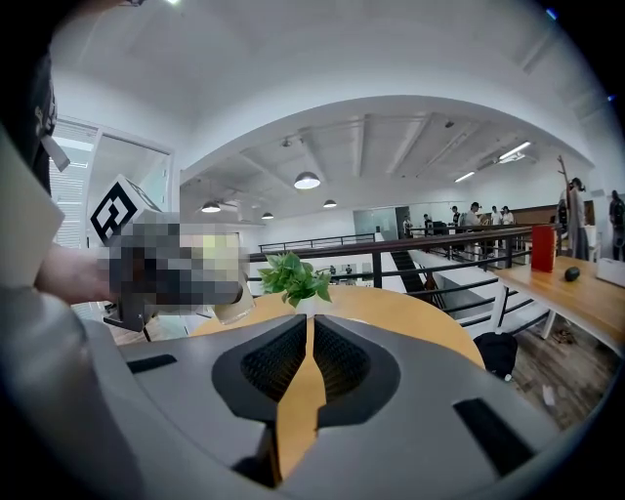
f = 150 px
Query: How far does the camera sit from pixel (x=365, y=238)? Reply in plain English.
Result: In this image, the depth of pixel (x=365, y=238) is roughly 5.93 m.
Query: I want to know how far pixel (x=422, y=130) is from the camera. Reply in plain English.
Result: Pixel (x=422, y=130) has a depth from the camera of 2.63 m.
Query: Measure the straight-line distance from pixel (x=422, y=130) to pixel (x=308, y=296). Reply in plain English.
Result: The estimated distance from pixel (x=308, y=296) to pixel (x=422, y=130) is 4.74 m.
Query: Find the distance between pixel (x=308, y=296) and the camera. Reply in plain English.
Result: As far as I can tell, pixel (x=308, y=296) is 0.54 m from the camera.
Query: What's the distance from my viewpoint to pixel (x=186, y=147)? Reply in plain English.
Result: The distance between the lens and pixel (x=186, y=147) is 1.41 m.
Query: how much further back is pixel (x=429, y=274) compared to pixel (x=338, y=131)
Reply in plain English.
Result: Seen from the camera, pixel (x=429, y=274) lies further off than pixel (x=338, y=131) by about 1.00 m.
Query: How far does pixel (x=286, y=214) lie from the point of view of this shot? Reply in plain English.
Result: The picture puts pixel (x=286, y=214) at a depth of 6.29 m.
